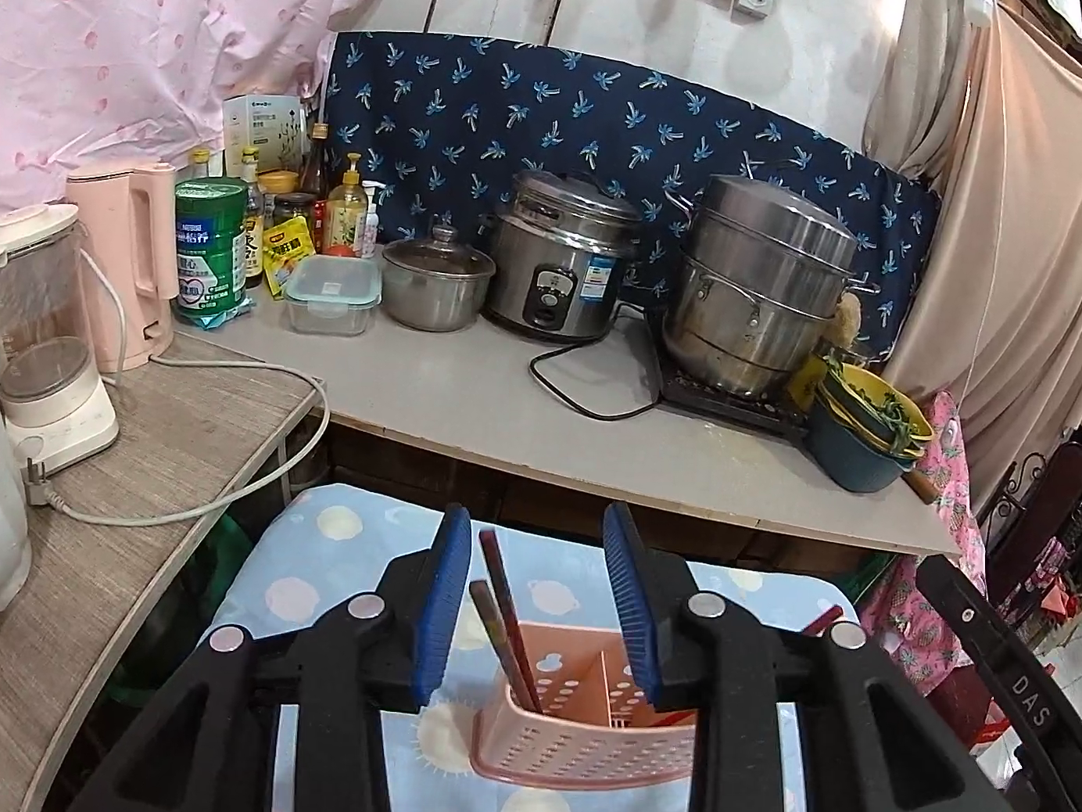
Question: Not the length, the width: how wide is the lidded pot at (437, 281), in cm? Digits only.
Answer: 17.4

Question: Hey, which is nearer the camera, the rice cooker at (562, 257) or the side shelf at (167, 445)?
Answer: side shelf

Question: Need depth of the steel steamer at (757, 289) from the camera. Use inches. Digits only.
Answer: 25.1

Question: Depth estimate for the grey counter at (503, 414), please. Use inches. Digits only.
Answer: 24.4

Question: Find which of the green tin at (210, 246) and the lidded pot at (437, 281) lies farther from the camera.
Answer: lidded pot

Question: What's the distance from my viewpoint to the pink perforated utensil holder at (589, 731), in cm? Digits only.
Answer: 20.2

